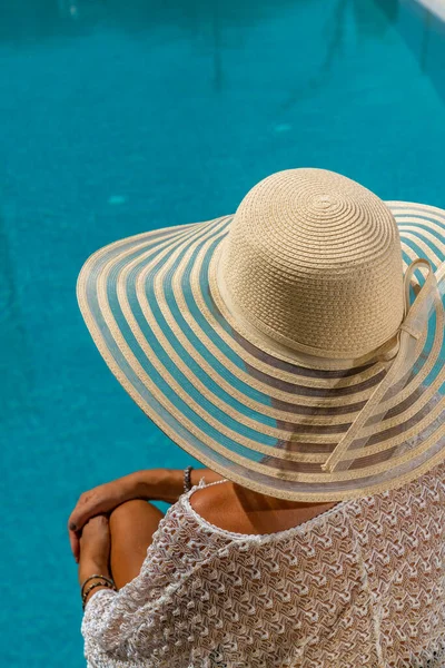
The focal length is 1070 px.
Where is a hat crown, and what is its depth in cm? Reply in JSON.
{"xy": [316, 263], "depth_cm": 105.7}
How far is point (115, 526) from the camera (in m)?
1.457
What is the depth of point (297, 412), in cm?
112.5
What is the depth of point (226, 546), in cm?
107.7
